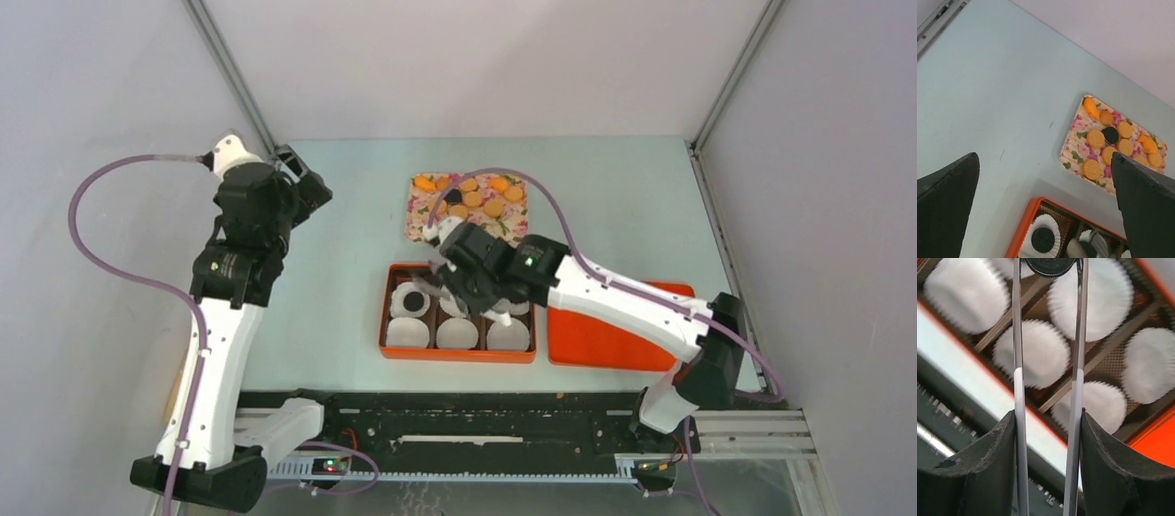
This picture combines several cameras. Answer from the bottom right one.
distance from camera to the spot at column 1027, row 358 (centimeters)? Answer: 31.5 cm
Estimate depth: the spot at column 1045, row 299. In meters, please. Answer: 0.289 m
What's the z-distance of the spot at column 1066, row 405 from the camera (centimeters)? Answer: 32.3 cm
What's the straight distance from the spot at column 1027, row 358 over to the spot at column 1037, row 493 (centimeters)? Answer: 21.3 cm
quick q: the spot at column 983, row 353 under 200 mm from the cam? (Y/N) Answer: N
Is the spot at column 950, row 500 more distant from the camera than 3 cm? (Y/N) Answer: Y
